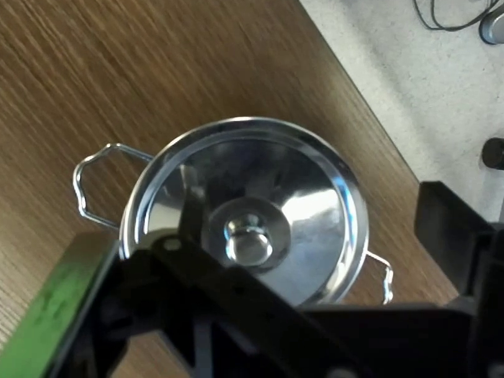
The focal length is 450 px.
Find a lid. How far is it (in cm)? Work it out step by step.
Location: (268, 175)
Opposite edges: (144, 171), (367, 236)
Size in pixels = sqrt((367 - 144)^2 + (236 - 171)^2) = 232 px
Actual size ≈ 10.0 cm
Distance = focal length * actual size / size in pixels = 450 * 10.0 / 232 = 19.4 cm
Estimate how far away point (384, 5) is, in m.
0.955
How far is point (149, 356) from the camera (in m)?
0.235
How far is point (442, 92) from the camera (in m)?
1.013
